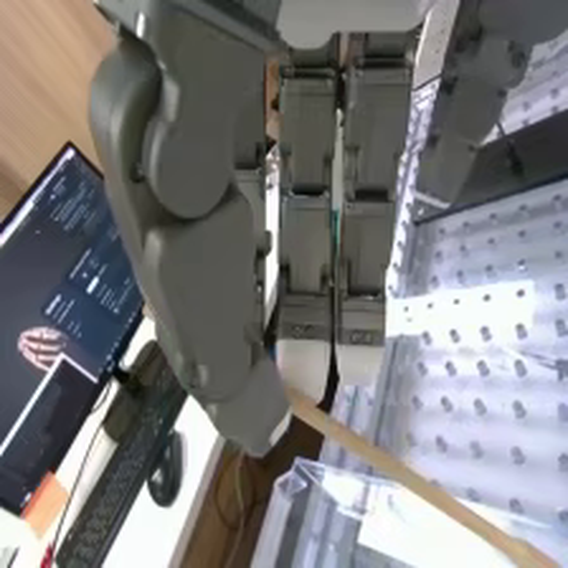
1. Looking at this photo, is the spot at pixel (343,419) or the spot at pixel (51,31) farther from where the picture was taken?
The spot at pixel (51,31)
2. Looking at this photo, is the spot at pixel (6,173) or the spot at pixel (483,244) farther from where the picture was taken?
The spot at pixel (6,173)
3. Looking at this photo, is the spot at pixel (434,318) or the spot at pixel (399,521) farther from where the picture was taken?
The spot at pixel (434,318)
4. Give me the range from the camera to the spot at pixel (554,310). A rough figure will do.
26 centimetres
5. Estimate how far the spot at pixel (554,310) lies from the spot at pixel (399,521) in the physical scene. A rough figure will do.
16 centimetres
